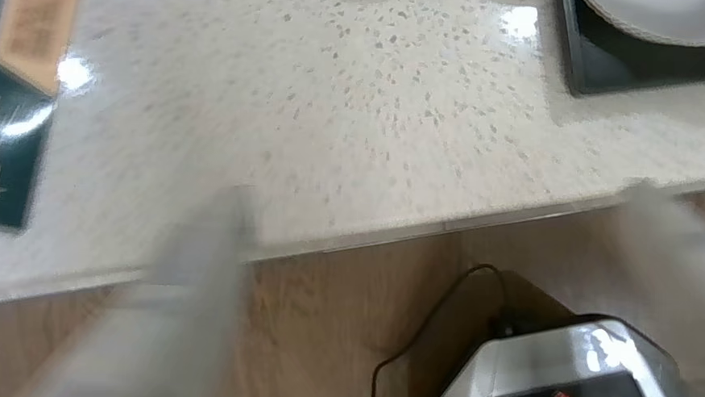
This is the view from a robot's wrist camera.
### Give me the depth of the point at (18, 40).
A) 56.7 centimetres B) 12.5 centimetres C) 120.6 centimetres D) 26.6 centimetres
D)

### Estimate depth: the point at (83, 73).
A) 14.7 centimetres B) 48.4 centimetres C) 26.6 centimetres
C)

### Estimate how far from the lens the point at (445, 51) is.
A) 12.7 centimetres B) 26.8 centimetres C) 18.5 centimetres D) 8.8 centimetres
B)

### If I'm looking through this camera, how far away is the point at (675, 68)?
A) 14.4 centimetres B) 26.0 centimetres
B)

